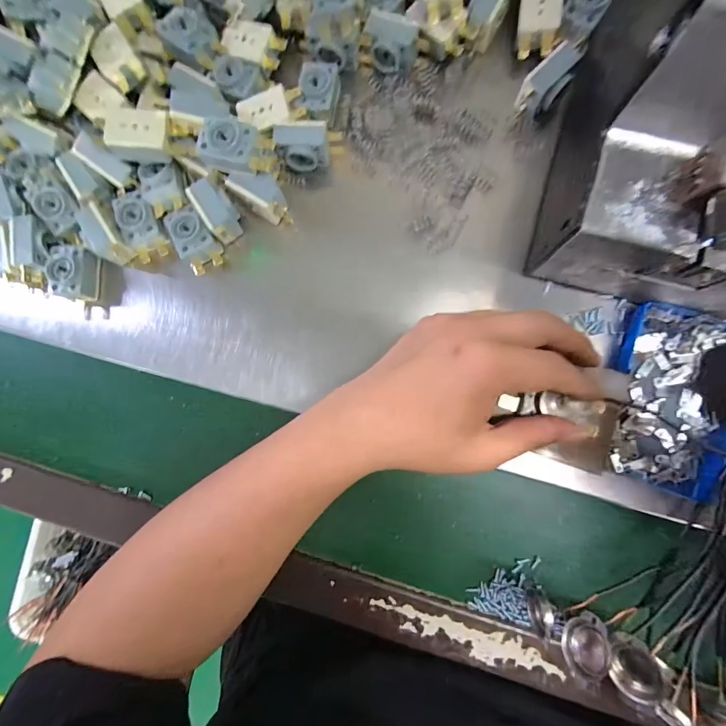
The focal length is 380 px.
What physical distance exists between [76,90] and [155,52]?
0.068 metres

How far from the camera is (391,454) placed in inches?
7.96

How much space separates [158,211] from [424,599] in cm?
33.9

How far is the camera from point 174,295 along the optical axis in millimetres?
288

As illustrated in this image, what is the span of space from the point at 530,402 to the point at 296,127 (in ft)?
0.794

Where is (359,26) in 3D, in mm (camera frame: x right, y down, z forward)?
(-2, -239, 270)

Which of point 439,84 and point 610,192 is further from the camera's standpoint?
point 439,84

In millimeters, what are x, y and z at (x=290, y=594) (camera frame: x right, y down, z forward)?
(-52, 168, 275)

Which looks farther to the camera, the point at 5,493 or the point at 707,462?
the point at 5,493

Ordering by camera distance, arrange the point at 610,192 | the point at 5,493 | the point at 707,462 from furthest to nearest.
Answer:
1. the point at 5,493
2. the point at 707,462
3. the point at 610,192

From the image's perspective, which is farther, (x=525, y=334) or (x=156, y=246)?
(x=156, y=246)

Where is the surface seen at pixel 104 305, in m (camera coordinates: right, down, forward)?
(-0.200, -0.044, 0.293)

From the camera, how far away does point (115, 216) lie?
271 mm

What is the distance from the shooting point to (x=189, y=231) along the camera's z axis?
269mm

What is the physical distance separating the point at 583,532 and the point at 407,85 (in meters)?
0.345

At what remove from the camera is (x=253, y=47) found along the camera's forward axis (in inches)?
10.95

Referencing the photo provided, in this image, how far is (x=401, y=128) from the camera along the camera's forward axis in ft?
0.916

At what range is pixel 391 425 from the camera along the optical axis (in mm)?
199

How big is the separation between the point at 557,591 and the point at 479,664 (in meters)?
0.075

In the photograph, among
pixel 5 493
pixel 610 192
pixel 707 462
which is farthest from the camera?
pixel 5 493

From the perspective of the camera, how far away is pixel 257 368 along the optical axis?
27.6 cm

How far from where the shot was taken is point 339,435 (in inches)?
8.17

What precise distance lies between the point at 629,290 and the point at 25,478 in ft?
1.604
